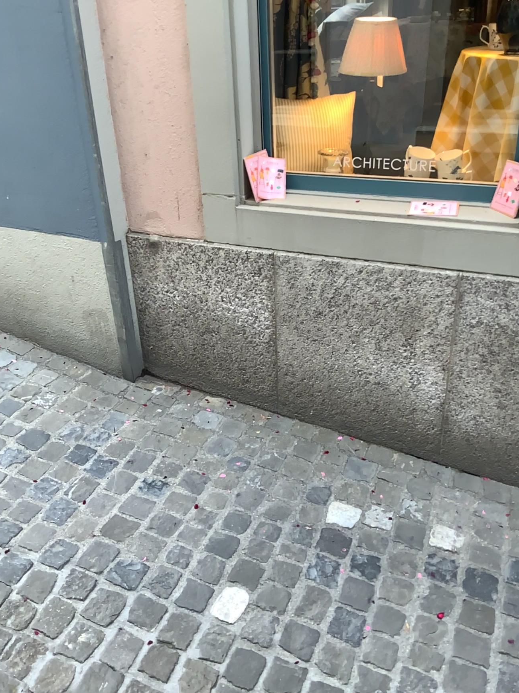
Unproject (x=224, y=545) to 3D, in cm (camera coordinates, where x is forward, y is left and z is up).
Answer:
(193, 10, -60)

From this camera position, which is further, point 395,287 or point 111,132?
point 111,132

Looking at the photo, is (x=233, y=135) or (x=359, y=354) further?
(x=359, y=354)

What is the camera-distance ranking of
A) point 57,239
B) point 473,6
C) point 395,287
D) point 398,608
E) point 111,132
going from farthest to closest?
1. point 473,6
2. point 57,239
3. point 111,132
4. point 395,287
5. point 398,608

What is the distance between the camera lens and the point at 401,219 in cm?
199

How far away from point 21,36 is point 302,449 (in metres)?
1.72

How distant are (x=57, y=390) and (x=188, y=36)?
141 centimetres

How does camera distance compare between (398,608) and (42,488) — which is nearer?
(398,608)

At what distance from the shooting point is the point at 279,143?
2.25m

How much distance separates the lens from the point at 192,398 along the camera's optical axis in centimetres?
256

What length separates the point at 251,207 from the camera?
7.07 ft

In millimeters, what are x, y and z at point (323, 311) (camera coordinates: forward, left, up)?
(2208, -224, 120)

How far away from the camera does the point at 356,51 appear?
202cm

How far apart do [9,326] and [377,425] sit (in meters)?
1.68

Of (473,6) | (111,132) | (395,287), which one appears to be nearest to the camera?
(395,287)

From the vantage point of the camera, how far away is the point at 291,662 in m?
1.62

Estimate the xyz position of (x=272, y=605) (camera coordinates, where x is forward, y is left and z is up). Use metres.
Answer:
(1.76, -0.04, -0.71)

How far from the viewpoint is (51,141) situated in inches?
89.1

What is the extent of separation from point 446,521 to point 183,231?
4.41 feet

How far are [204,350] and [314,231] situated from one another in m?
0.70

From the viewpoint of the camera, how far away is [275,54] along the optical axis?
7.34 feet

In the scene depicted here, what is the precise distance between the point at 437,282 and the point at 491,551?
0.84m

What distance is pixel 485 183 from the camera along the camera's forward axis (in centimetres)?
200
